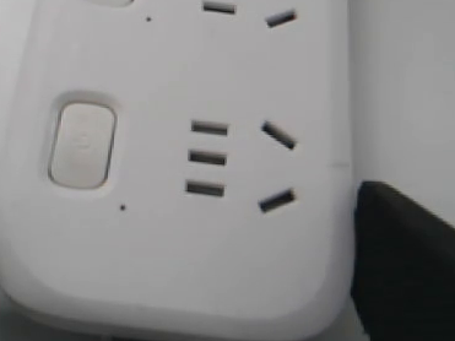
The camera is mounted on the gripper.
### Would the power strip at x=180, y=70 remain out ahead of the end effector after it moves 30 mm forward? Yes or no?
No.

